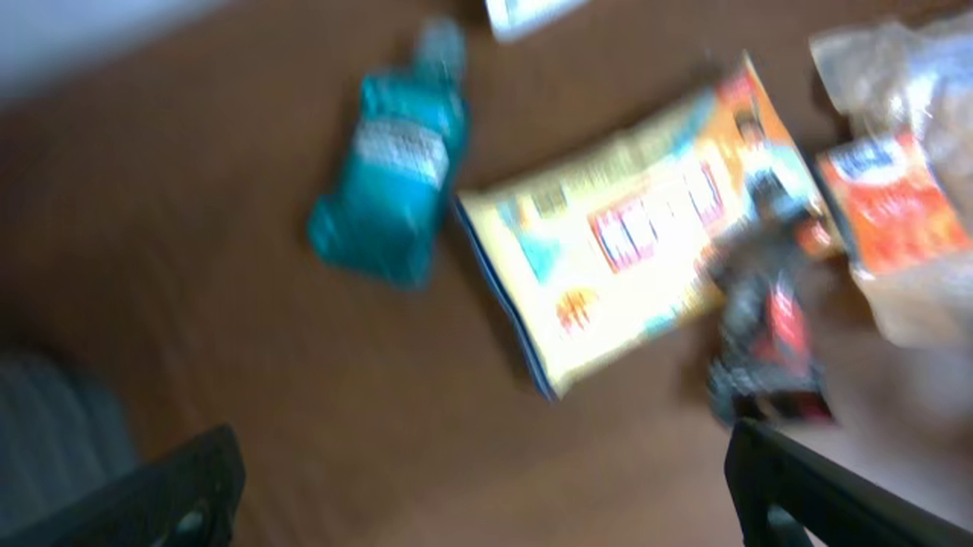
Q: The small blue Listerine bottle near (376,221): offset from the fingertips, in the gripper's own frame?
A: 7.4 cm to the left, 4.1 cm down, 24.1 cm forward
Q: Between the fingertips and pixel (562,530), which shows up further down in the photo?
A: pixel (562,530)
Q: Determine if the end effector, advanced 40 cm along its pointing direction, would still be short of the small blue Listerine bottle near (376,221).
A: no
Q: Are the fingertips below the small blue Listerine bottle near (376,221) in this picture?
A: yes
